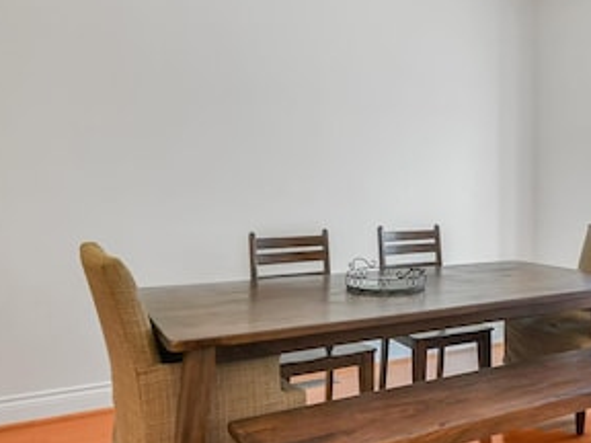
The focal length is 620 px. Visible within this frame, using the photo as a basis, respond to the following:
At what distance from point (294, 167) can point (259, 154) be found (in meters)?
0.24

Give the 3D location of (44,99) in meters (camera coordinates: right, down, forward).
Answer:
(-1.24, -0.64, 3.39)

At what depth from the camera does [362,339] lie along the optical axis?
2257 mm

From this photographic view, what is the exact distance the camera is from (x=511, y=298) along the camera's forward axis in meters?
2.42

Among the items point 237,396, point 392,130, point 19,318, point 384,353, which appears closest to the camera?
point 237,396

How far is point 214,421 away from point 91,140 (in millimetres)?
1868

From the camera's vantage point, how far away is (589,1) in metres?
4.19

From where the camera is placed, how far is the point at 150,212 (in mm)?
3625

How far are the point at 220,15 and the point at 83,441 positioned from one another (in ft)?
7.70

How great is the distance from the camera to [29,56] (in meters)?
3.35

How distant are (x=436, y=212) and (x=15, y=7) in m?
2.81

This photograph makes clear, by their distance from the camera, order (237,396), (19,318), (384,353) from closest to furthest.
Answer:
(237,396), (384,353), (19,318)

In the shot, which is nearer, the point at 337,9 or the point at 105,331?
the point at 105,331

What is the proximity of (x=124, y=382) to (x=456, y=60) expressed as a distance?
3260 mm

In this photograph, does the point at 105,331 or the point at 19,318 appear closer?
the point at 105,331

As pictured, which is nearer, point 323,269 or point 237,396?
point 237,396

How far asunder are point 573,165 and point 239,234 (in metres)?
2.56

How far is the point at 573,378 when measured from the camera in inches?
90.9

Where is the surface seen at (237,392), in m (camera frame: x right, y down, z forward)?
(-0.18, 0.57, 2.23)

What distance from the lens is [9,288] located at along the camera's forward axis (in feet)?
11.2

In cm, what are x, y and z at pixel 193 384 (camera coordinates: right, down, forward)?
(-29, 49, 201)

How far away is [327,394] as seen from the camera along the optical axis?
10.5 ft

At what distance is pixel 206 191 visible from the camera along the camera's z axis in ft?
12.2
